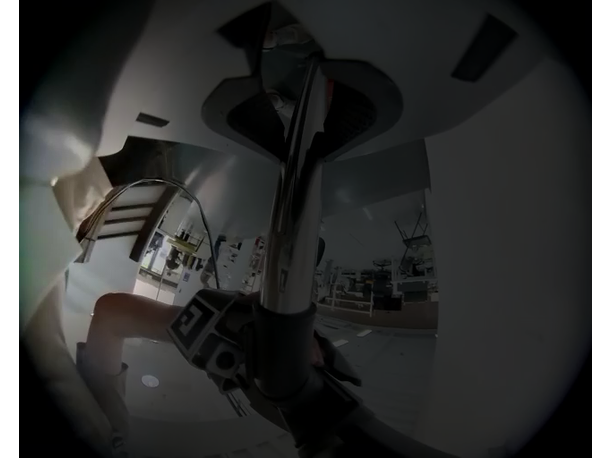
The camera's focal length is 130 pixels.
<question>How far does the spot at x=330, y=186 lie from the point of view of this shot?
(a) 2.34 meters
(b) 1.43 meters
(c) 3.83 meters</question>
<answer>b</answer>
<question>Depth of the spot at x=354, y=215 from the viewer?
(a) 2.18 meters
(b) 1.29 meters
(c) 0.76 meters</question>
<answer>a</answer>
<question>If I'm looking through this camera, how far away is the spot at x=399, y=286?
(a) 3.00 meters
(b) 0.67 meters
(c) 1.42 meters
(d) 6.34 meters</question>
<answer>a</answer>
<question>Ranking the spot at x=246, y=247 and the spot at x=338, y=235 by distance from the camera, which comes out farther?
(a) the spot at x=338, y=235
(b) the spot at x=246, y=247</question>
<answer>b</answer>
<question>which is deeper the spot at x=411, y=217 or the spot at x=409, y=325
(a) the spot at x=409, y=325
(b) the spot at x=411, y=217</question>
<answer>a</answer>
